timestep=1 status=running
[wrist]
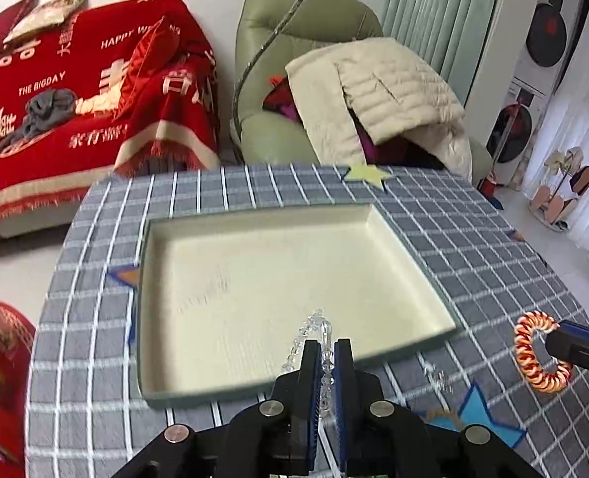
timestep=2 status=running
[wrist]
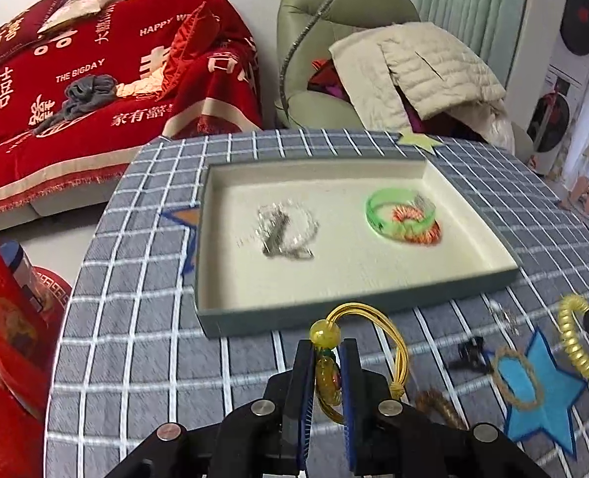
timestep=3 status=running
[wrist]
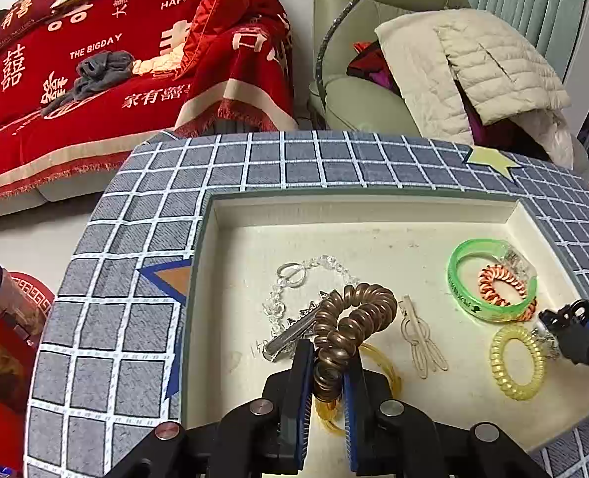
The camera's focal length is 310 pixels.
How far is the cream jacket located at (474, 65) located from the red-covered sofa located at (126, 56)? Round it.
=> The vector from the cream jacket located at (474, 65) to the red-covered sofa located at (126, 56) has a length of 128cm.
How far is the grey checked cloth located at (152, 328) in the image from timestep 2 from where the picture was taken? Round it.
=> The grey checked cloth located at (152, 328) in the image from timestep 2 lies at roughly 22cm from the camera.
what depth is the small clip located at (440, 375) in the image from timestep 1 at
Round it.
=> Measured from the camera, the small clip located at (440, 375) in the image from timestep 1 is 28cm away.
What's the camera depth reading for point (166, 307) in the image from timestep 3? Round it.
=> The estimated depth of point (166, 307) in the image from timestep 3 from the camera is 20cm.
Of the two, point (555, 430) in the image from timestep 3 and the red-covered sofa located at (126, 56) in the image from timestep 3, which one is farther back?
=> Of point (555, 430) in the image from timestep 3 and the red-covered sofa located at (126, 56) in the image from timestep 3, the more distant from the viewpoint is the red-covered sofa located at (126, 56) in the image from timestep 3.
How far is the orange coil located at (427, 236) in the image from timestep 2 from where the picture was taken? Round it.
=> The orange coil located at (427, 236) in the image from timestep 2 appears at a camera distance of 29cm.
